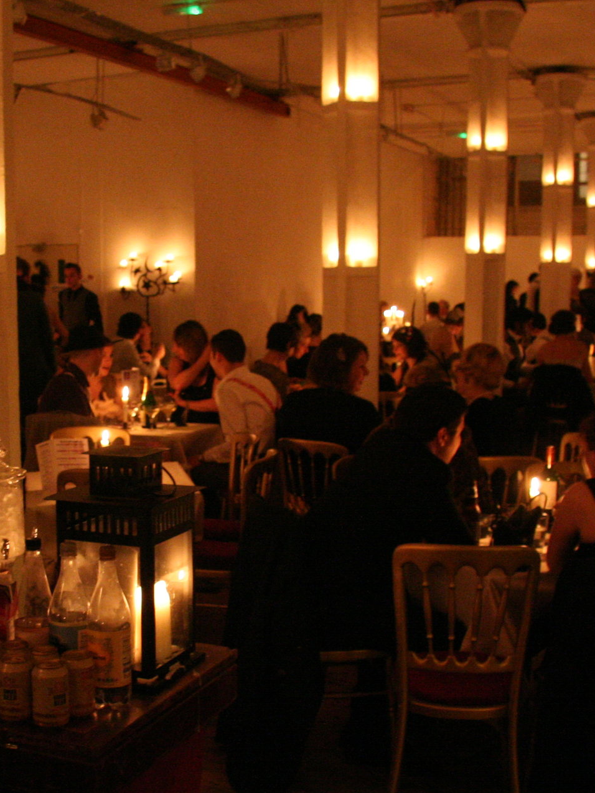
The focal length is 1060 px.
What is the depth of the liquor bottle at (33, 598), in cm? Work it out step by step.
Endpoints: (33, 537), (31, 647)
Real span ≈ 22.4 cm
Span in the image = √((33 − 31)² + (647 − 537)²) = 110 px
Depth = focal length × real span / span in the image = 1060 × 22.4 / 110 = 215.9 cm
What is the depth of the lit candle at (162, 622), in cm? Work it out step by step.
Endpoints: (162, 579), (164, 662)
Real span ≈ 16.6 cm
Span in the image = √((164 − 162)² + (662 − 579)²) = 83 px
Depth = focal length × real span / span in the image = 1060 × 16.6 / 83 = 212.0 cm
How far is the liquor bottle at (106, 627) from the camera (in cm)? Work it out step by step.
Endpoints: (103, 544), (108, 707)
Real span ≈ 30.9 cm
Span in the image = √((108 − 103)² + (707 − 544)²) = 163 px
Depth = focal length × real span / span in the image = 1060 × 30.9 / 163 = 200.9 cm
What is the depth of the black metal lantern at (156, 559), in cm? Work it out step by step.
Endpoints: (140, 496), (140, 685)
Real span ≈ 37.2 cm
Span in the image = 685 − 496 = 189 px
Depth = focal length × real span / span in the image = 1060 × 37.2 / 189 = 208.6 cm
